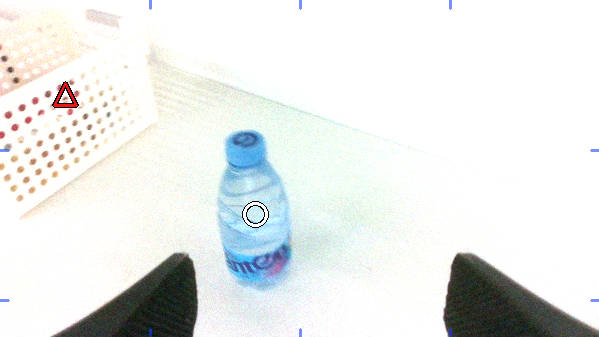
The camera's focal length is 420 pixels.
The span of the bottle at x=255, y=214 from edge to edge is 6 cm.
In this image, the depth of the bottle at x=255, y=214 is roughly 34 cm.
